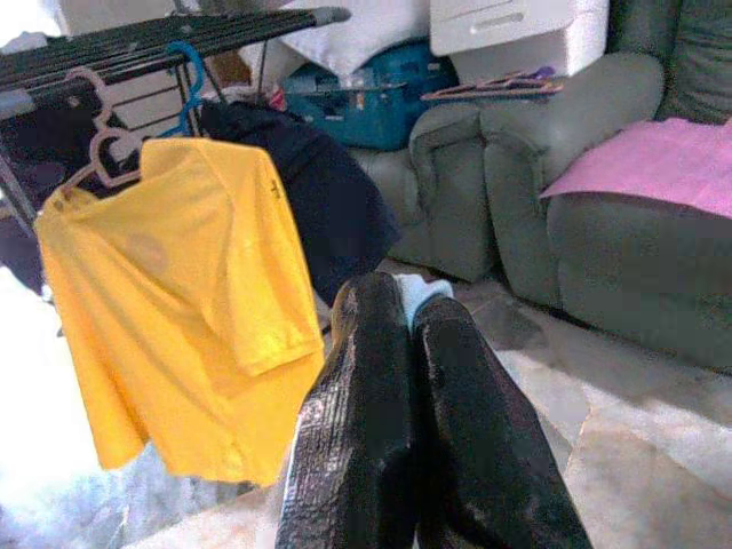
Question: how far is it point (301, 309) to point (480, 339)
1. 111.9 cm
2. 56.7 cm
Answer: 2.

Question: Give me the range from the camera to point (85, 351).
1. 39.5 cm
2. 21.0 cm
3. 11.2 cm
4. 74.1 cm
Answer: 4.

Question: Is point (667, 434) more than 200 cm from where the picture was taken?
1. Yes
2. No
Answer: 2.

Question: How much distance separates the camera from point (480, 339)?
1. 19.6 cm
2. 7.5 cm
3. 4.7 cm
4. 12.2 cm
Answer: 2.

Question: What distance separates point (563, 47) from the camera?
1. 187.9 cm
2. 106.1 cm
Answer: 2.

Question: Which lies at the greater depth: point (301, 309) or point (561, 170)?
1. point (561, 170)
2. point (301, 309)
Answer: 1.

